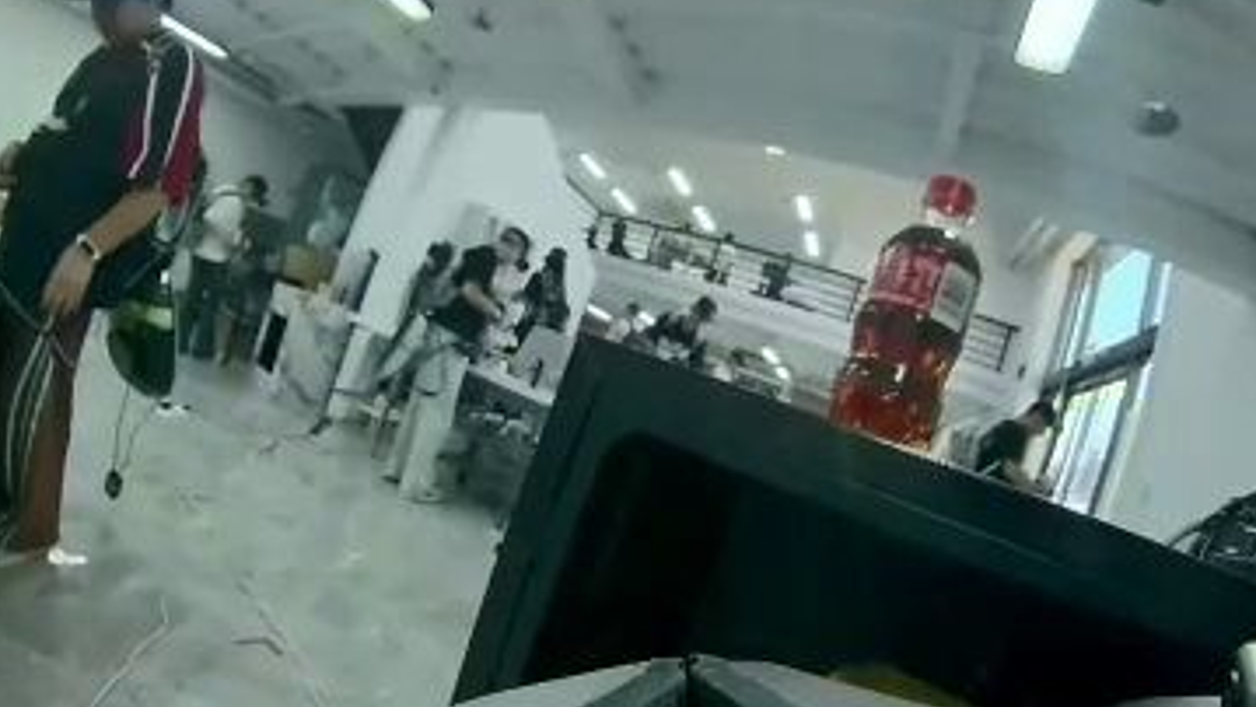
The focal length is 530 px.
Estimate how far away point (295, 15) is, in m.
3.183
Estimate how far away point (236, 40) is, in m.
3.555
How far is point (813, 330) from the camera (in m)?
5.367
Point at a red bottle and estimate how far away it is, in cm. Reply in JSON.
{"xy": [918, 302], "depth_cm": 26.1}
